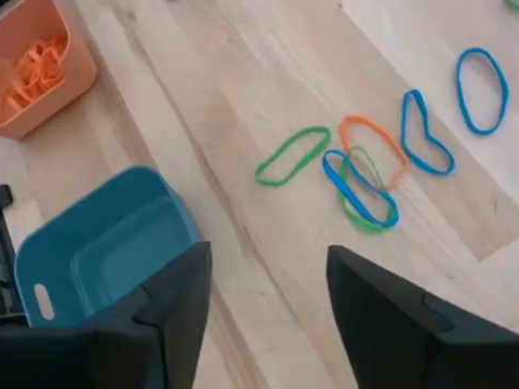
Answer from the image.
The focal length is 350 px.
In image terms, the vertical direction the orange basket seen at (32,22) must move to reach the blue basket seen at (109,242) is down.
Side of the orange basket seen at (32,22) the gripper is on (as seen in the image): right
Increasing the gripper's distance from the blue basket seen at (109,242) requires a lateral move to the right.
